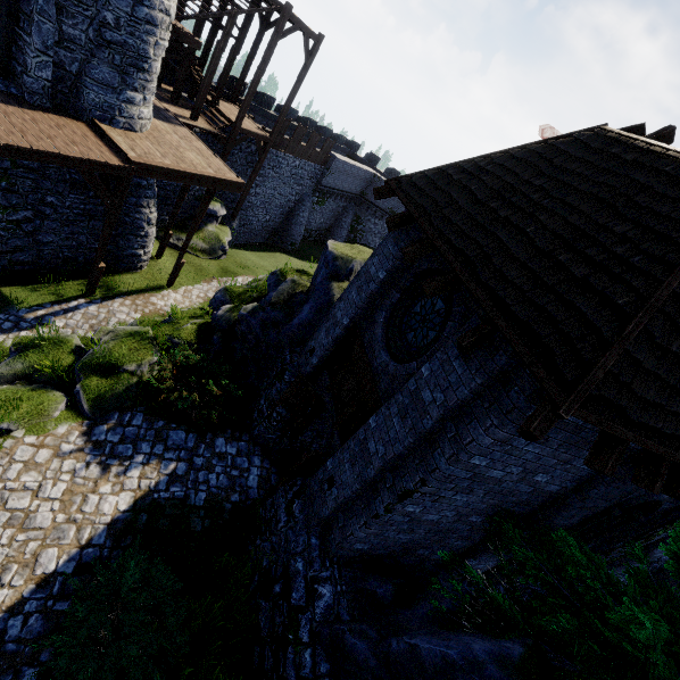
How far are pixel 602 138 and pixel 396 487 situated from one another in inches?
285

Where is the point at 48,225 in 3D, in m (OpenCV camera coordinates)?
(-10.51, -4.12, 13.12)

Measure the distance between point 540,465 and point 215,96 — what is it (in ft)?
76.3

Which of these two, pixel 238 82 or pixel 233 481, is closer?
pixel 233 481

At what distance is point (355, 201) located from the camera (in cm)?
3894

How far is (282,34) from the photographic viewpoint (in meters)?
17.8

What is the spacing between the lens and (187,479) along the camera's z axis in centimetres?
882

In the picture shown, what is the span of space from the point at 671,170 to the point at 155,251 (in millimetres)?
19858

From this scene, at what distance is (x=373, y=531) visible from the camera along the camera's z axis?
6.40m

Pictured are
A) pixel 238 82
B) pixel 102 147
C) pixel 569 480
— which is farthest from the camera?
pixel 238 82

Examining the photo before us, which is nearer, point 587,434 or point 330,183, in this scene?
point 587,434

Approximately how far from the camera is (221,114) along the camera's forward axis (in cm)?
2016

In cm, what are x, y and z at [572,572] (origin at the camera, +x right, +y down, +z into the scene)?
(318, 318, 501)

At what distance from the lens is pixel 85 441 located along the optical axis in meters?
8.49

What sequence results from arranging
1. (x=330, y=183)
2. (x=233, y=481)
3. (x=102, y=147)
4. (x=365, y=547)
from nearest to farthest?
1. (x=365, y=547)
2. (x=233, y=481)
3. (x=102, y=147)
4. (x=330, y=183)

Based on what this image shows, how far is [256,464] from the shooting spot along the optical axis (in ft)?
32.8

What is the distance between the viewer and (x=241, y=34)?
18.4 m

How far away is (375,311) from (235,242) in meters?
24.1

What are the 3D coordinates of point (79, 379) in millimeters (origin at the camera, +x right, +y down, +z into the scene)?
(-6677, 1005, 9388)

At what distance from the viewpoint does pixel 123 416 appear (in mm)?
9232

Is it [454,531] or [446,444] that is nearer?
[446,444]

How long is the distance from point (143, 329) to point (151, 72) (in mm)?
9168

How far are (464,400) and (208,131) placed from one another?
19.5 m
